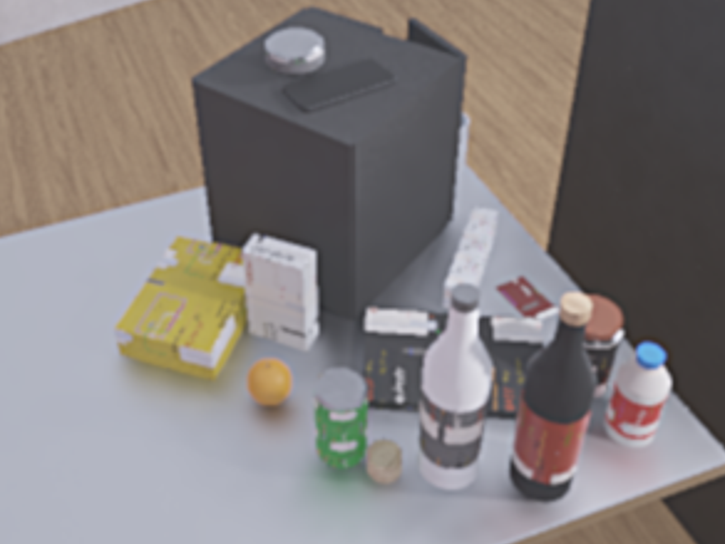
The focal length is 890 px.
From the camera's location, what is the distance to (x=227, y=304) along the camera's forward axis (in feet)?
4.24

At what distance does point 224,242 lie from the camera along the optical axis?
4.729ft

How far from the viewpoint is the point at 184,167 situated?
2.82 meters

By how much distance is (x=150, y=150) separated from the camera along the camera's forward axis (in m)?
2.89

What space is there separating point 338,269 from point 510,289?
282 mm

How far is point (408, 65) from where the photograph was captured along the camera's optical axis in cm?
127.7

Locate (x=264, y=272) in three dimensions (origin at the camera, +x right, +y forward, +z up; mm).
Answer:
(-136, 1229, -1)

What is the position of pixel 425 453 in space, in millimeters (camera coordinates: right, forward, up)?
(74, 1132, -218)

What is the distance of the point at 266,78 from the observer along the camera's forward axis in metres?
1.25

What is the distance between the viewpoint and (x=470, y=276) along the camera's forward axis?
135.9 cm

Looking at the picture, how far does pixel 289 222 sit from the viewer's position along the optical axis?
1.30 metres

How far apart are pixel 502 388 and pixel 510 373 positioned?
0.095 feet

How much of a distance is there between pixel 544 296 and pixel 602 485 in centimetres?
32.1

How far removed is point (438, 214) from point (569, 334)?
515 mm

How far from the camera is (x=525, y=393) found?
105.6 centimetres

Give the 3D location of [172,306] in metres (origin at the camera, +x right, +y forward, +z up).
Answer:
(-0.277, 1.287, -0.052)
